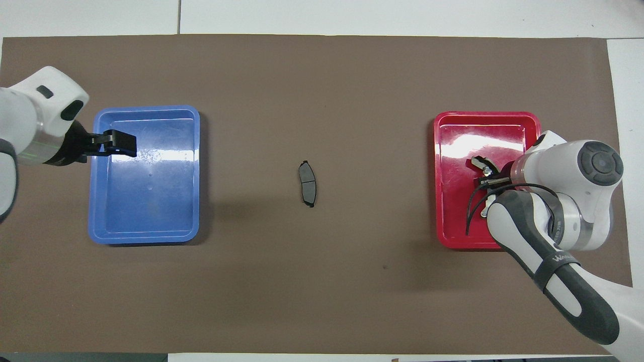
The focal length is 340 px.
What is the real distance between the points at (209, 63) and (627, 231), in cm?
112.5
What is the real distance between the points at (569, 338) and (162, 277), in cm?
97.4
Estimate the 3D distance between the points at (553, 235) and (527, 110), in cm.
47.1
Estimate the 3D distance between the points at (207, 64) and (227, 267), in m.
0.520
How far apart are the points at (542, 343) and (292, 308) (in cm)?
59.7
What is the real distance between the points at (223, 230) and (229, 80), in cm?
38.4
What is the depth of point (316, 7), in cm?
91.6
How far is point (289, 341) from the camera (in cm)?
81.3
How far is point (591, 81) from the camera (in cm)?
88.6
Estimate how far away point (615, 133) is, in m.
0.872
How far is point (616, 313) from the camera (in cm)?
39.5
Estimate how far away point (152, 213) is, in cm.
84.5
